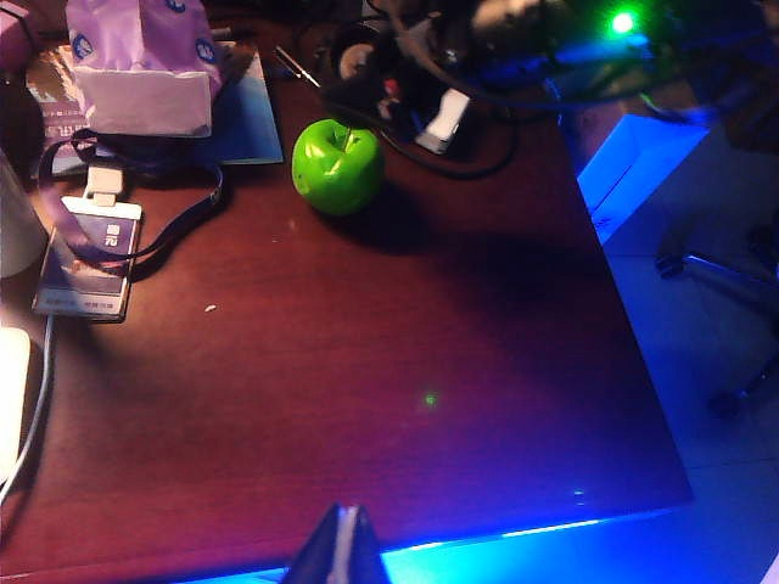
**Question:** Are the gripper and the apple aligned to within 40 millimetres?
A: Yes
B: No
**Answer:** B: No

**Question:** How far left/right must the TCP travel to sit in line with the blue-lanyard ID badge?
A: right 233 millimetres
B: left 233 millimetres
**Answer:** B: left 233 millimetres

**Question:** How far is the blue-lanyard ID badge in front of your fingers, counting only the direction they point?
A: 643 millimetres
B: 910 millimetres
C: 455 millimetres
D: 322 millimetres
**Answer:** D: 322 millimetres

